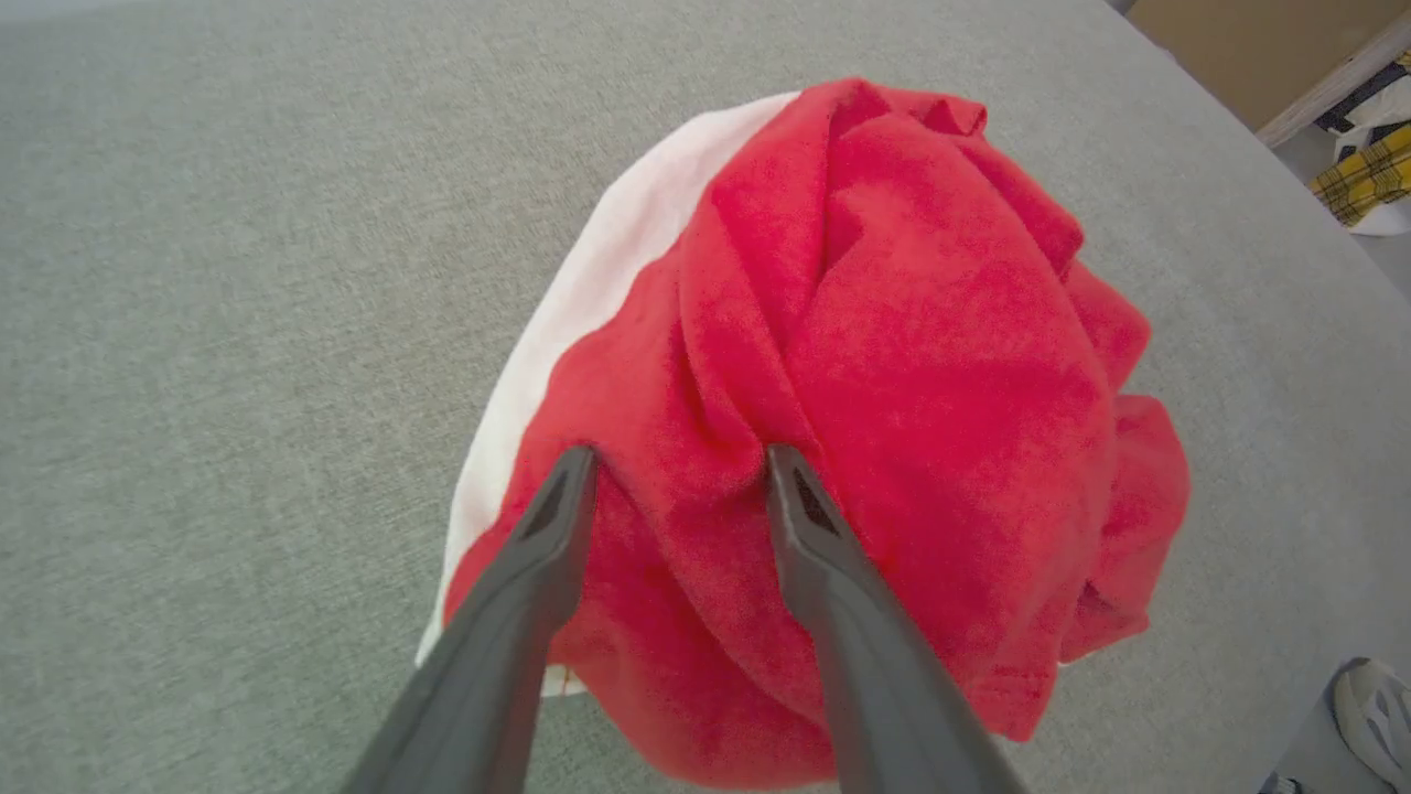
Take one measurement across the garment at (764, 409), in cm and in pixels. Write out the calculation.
Actual size ~ 17.2 cm
Endpoints: (543, 300), (1148, 600)
Size in pixels = sqrt((1148 - 543)**2 + (600 - 300)**2) = 675 px
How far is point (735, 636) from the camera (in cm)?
10.3
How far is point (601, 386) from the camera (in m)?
0.117
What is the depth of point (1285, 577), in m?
0.202
